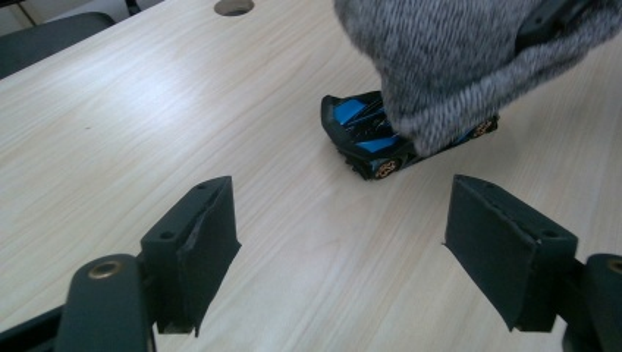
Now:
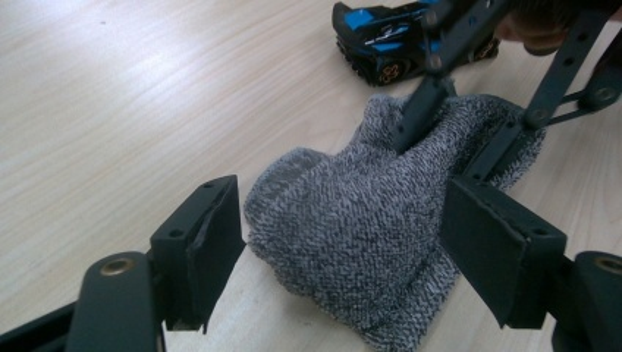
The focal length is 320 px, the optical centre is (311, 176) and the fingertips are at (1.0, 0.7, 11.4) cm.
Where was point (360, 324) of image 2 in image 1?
out of view
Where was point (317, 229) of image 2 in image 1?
out of view
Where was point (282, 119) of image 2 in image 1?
[276, 233]
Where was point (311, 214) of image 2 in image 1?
out of view
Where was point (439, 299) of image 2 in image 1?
out of view
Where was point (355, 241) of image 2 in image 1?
out of view
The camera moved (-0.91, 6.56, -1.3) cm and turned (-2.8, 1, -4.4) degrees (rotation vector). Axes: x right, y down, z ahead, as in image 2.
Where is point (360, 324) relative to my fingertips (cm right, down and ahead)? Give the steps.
Same point in image 1: out of view, so can't triangulate
Estimated depth ~ 14.5 cm
Right of the camera = (x - centre x) * depth / focal length = (360 - 311) * 14.5 / 320 = 2.2 cm
Down from the camera = (y - centre y) * depth / focal length = (324 - 176) * 14.5 / 320 = 6.7 cm
From the fingertips = (right, down, depth) - fingertips = (2.2, 6.7, 14.5) - (1.0, 0.7, 11.4) = (1.2, 6.0, 3.1) cm
Would the fingertips close on that exact spot? no
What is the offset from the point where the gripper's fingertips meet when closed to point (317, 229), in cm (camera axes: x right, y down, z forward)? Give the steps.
Same point in image 1: out of view, so can't triangulate
Estimated depth ~ 13.8 cm
Right of the camera = (x - centre x) * depth / focal length = (317 - 311) * 13.8 / 320 = 0.3 cm
Down from the camera = (y - centre y) * depth / focal length = (229 - 176) * 13.8 / 320 = 2.3 cm
From the fingertips = (right, down, depth) - fingertips = (0.3, 2.3, 13.8) - (1.0, 0.7, 11.4) = (-0.7, 1.6, 2.4) cm
Would the fingertips close on that exact spot? no
